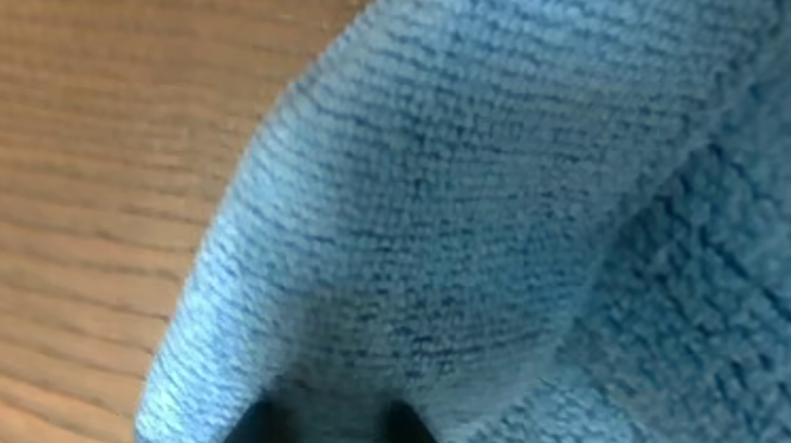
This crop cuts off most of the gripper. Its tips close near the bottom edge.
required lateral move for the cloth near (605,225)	Right.
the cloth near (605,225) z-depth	0.087m.
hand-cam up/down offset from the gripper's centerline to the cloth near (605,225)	Up by 0.030m.
